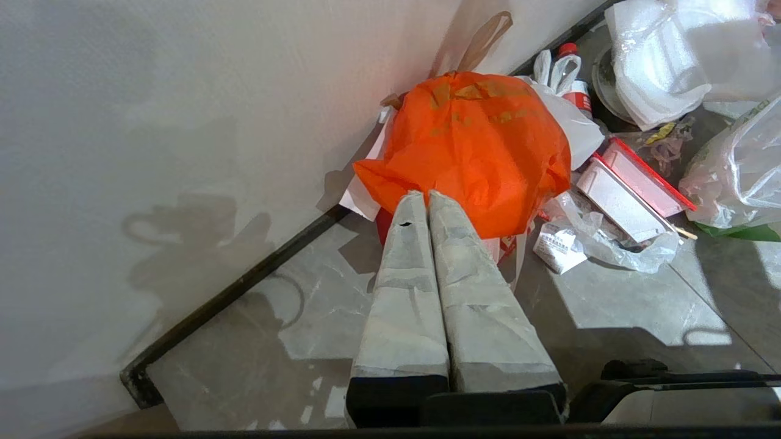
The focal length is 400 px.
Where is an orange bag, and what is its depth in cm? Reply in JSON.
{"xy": [476, 147], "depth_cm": 41.4}
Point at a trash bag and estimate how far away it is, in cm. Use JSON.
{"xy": [730, 182], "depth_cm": 58.0}
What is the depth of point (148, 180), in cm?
32.8
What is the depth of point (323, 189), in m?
0.587
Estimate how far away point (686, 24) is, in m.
0.635
